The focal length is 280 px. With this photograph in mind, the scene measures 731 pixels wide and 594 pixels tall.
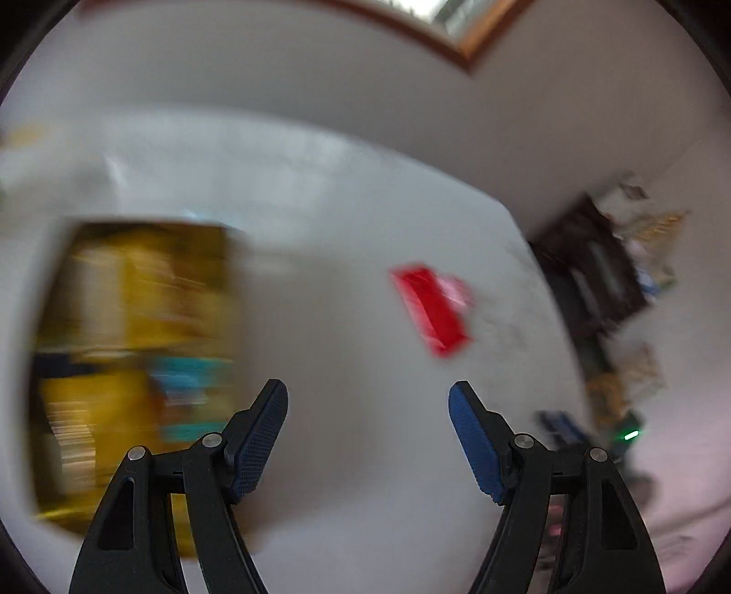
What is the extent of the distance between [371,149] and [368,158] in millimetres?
42

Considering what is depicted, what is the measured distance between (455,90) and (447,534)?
50.68 inches

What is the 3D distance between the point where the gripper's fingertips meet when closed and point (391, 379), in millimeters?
138

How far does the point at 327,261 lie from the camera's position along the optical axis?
0.959ft

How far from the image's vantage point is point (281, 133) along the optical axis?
367 mm

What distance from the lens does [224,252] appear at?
22.2cm

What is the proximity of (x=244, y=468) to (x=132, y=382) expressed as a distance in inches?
5.05

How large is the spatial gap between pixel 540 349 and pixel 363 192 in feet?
1.285

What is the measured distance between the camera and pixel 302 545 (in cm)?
15.5

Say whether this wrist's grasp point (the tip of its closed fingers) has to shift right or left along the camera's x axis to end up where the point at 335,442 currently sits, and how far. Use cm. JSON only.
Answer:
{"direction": "left", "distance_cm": 2.5}

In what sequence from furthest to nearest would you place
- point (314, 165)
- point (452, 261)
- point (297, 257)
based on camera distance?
1. point (452, 261)
2. point (314, 165)
3. point (297, 257)

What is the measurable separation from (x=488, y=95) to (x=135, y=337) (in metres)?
1.340

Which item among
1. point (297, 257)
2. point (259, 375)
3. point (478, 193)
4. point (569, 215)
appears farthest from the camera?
point (569, 215)

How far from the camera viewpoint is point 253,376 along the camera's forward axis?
20.5cm

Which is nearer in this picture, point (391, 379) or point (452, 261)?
point (391, 379)

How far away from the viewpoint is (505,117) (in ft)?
3.117

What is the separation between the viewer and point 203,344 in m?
0.181

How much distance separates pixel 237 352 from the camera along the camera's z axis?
206 mm

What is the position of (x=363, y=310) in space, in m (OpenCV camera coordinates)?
(-0.003, 0.002, 0.284)

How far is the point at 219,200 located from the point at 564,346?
64.6 cm

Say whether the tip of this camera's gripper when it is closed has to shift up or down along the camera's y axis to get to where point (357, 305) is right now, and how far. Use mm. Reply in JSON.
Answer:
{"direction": "up", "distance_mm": 38}

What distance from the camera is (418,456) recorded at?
23.6 cm

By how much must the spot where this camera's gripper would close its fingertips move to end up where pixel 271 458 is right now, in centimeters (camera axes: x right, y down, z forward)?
(-7.1, 7.7, 5.1)

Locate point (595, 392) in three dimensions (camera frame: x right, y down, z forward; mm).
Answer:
(1742, 634, 1538)

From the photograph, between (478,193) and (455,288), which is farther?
(478,193)

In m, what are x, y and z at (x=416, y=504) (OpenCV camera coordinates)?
(0.046, 0.180, 0.210)

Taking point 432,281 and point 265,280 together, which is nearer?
point 265,280
